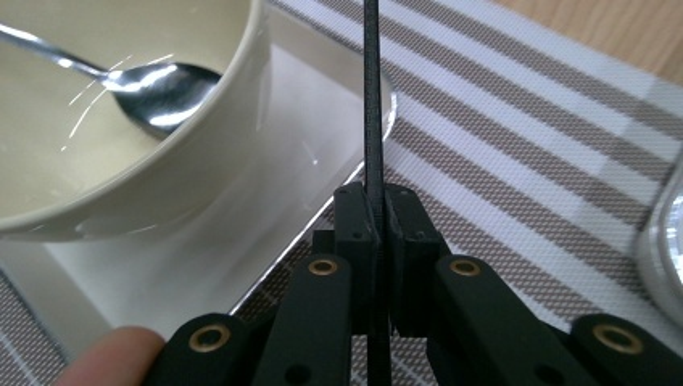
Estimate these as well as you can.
The distance between the lens and pixel [490, 108] is 15.3 centimetres.
The distance between the lens and pixel [517, 126] is 14.8 centimetres.
The distance between the lens and pixel [215, 206] is 14.5 centimetres.
